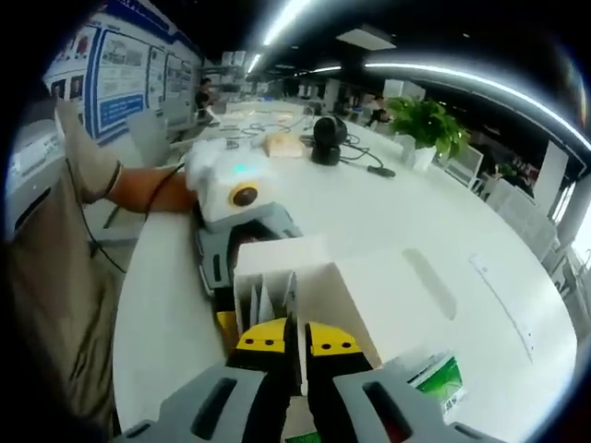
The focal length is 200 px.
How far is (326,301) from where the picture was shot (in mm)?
148

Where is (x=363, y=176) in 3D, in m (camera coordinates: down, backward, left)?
(-0.137, -0.503, -0.157)

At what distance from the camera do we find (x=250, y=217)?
19.0 centimetres

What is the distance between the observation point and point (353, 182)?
1.522 ft

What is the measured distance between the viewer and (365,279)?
0.452 feet

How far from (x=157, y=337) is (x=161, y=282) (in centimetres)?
7.0

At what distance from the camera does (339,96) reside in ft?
13.807

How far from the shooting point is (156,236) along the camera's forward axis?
0.761 ft

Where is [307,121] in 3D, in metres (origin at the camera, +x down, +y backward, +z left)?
(-0.647, -1.072, -0.016)

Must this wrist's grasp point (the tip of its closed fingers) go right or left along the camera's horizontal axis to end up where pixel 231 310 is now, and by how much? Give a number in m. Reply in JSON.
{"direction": "left", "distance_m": 0.074}

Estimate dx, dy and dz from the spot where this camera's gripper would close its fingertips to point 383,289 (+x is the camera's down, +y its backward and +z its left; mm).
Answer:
(-9, -4, -47)

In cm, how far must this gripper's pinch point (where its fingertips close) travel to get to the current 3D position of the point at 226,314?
8.1

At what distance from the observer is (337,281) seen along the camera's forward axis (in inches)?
5.49

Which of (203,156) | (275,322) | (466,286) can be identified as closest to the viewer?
(275,322)

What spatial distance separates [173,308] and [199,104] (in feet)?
12.340

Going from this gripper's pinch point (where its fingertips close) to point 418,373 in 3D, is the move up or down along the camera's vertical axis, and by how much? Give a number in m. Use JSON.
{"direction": "down", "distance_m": 0.087}

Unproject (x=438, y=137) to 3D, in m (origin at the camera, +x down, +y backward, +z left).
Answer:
(-0.325, -0.530, -0.478)

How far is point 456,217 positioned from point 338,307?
50.6 centimetres

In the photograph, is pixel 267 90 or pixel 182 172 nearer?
pixel 182 172

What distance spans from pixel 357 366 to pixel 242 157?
0.555 ft

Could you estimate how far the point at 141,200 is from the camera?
249mm

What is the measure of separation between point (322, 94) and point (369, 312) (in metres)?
5.478

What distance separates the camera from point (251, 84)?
12.289ft

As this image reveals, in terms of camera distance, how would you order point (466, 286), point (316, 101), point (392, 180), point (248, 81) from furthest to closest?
point (316, 101) → point (248, 81) → point (392, 180) → point (466, 286)

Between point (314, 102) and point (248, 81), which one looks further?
point (314, 102)

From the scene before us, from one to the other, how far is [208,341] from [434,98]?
519.8 cm

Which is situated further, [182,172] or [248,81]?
[248,81]
